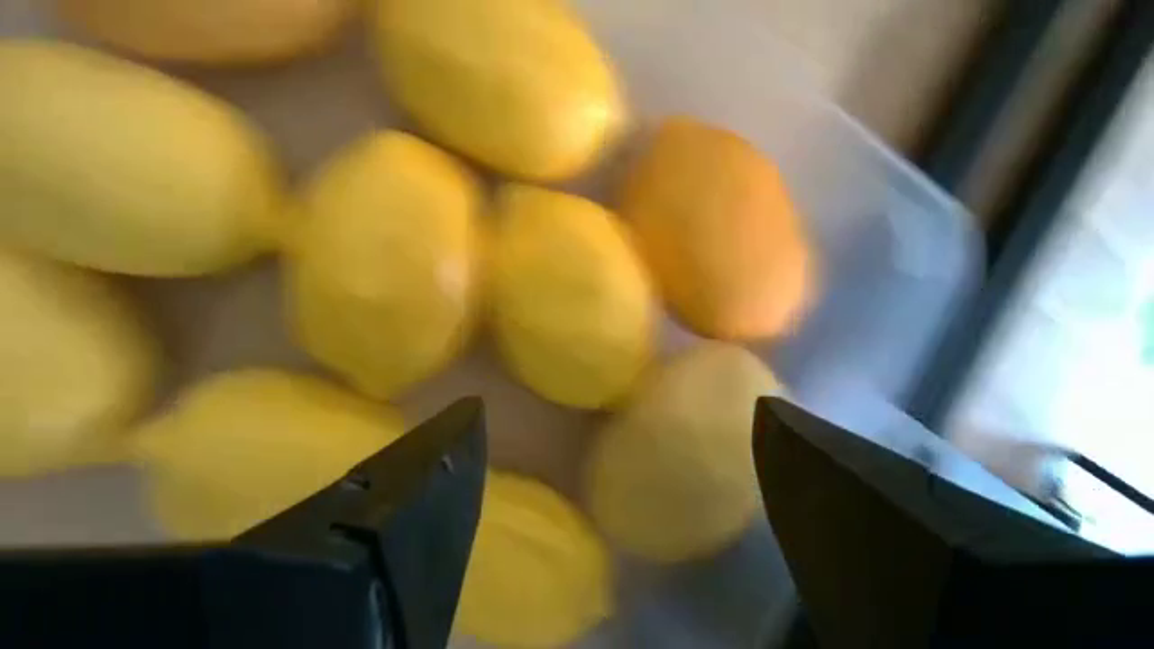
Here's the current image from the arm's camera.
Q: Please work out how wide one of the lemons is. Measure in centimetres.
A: 5.3 centimetres
